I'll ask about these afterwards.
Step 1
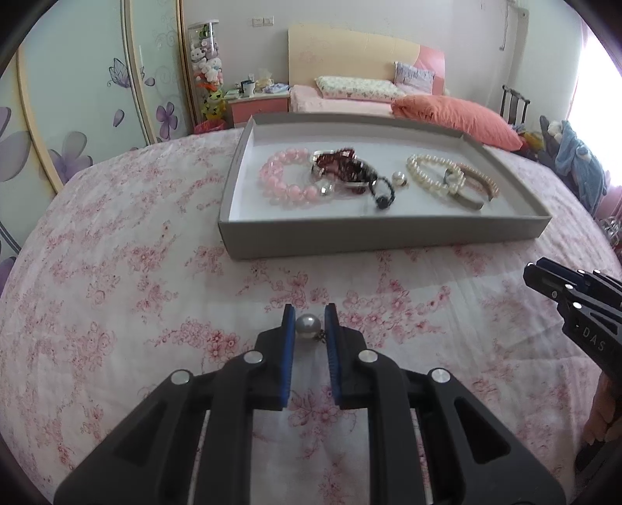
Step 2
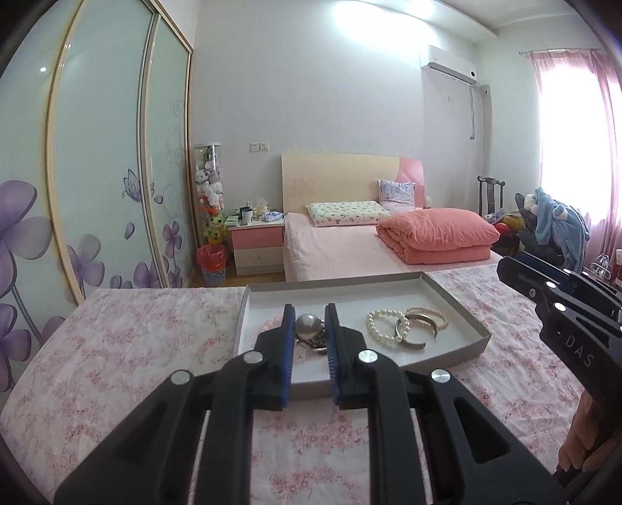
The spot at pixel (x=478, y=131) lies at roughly two hundred twenty-four centimetres from the camera.
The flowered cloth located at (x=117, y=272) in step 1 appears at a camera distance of fifteen centimetres.
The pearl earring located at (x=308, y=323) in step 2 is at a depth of twelve centimetres.
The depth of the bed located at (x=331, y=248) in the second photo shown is one hundred forty-five centimetres.
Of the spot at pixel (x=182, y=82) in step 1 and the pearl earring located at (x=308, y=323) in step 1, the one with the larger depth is the spot at pixel (x=182, y=82) in step 1.
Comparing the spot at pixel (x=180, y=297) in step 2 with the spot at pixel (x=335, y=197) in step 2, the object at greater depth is the spot at pixel (x=335, y=197) in step 2.
